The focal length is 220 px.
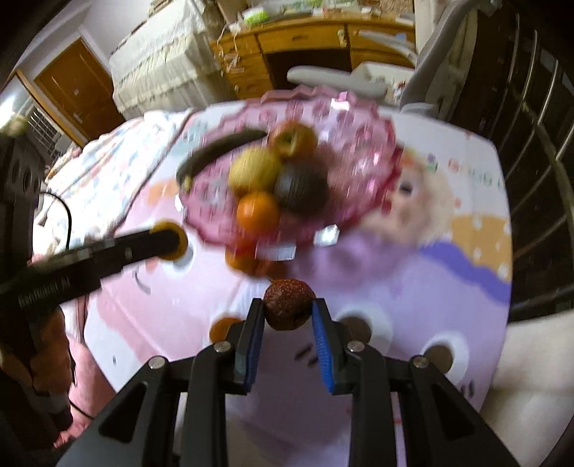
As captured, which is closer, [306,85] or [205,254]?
[205,254]

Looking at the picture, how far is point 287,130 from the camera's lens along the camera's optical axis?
24.7 cm

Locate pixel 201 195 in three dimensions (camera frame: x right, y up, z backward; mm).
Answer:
(-110, 66, -259)

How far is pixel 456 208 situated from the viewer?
215 mm

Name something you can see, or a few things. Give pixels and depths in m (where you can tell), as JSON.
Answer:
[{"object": "dark red speckled fruit", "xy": [288, 305], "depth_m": 0.114}, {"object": "loose orange", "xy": [222, 329]}]

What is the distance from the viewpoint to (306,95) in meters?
0.27

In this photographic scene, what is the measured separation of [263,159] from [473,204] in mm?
275

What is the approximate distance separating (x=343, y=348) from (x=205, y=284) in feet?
0.73

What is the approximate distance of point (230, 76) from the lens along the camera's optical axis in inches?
42.17

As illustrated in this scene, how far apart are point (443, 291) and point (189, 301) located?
30.1 cm

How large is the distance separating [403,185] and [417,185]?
2.1 cm

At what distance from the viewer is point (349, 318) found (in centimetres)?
20.6

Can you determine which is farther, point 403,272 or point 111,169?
point 111,169

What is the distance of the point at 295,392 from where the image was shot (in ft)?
0.62

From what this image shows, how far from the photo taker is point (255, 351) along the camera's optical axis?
86 millimetres

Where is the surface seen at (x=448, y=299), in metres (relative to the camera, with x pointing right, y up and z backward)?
(0.169, -0.054, -0.183)

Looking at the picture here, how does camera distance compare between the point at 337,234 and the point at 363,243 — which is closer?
the point at 337,234

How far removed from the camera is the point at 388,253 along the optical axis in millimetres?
220
